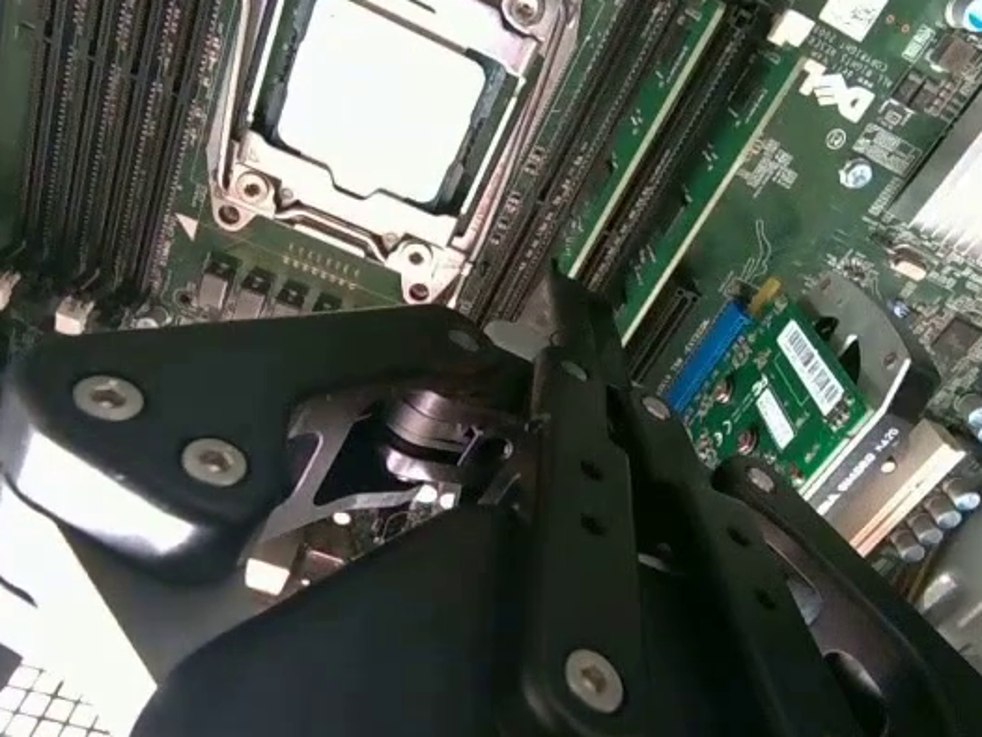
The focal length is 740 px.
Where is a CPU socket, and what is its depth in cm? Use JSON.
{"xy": [398, 56], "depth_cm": 17.6}
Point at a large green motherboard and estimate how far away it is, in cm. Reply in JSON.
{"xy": [738, 129], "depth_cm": 16.8}
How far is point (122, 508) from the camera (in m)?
0.068
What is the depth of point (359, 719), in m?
0.061
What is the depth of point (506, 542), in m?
0.087
